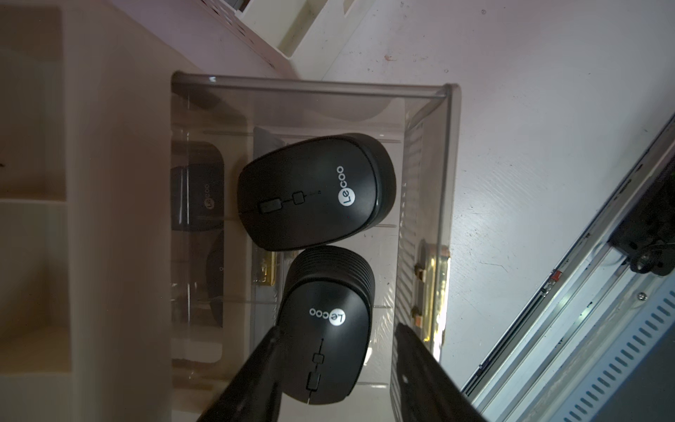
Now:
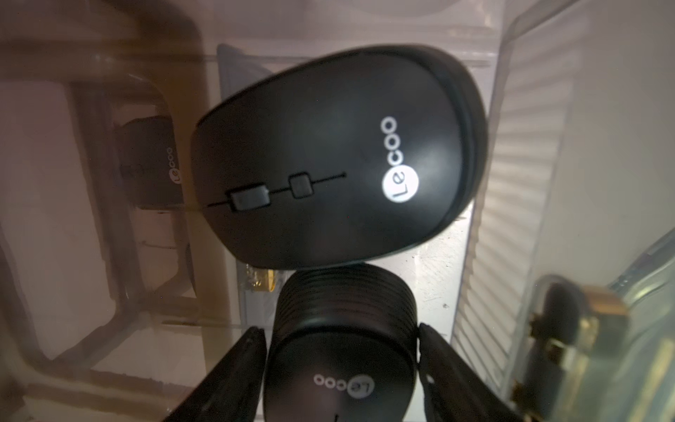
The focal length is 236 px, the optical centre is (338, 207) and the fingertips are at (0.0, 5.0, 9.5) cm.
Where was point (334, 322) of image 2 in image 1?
[322, 275]
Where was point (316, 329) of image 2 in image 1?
[311, 279]
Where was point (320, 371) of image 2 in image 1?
[313, 306]
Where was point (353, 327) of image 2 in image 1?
[333, 279]
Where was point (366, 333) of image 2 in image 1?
[341, 283]
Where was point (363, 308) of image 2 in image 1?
[338, 269]
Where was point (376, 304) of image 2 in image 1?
[346, 267]
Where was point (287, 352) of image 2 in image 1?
[295, 293]
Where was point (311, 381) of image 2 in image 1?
[308, 312]
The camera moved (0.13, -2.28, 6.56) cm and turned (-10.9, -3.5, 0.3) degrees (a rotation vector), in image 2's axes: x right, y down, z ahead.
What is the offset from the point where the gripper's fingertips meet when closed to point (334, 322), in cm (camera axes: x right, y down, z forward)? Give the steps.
In image 1: (322, 275)
Lens distortion: small
Without the rotation = (322, 275) rotated by (10.9, 3.5, -0.3) degrees = (337, 228)
Parallax in y = 228 - 322 = -94 px
Pixels from centre = 228 - 207 = 21 px
Depth = (focal length × move down - pixels from centre × move ahead) / parallax = (236 × (-2.28) - 21 × 6.56) / (-94) = (-538.08 - 137.76) / (-94) = -675.84 / (-94) = 7.2 cm
Right of the camera ≈ -0.1 cm
Down from the camera ≈ 3.3 cm
Offset = (right, down, depth) - fingertips = (-0.1, 3.3, 7.2) - (0.0, 5.0, 9.5) = (-0.1, -1.7, -2.3) cm
Between the fingers? no
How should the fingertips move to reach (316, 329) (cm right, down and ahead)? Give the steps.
In image 1: (311, 279)
Lens distortion: small
Without the rotation = (311, 279) rotated by (10.9, 3.5, -0.3) degrees = (327, 232)
Parallax in y = 232 - 329 = -97 px
Pixels from centre = 232 - 207 = 25 px
Depth = (focal length × move down - pixels from centre × move ahead) / parallax = (236 × (-2.28) - 25 × 6.56) / (-97) = (-538.08 - 164) / (-97) = -702.08 / (-97) = 7.2 cm
Right of the camera ≈ -0.7 cm
Down from the camera ≈ 3.5 cm
Offset = (right, down, depth) - fingertips = (-0.7, 3.5, 7.2) - (0.0, 5.0, 9.5) = (-0.7, -1.5, -2.3) cm
Between the fingers? no
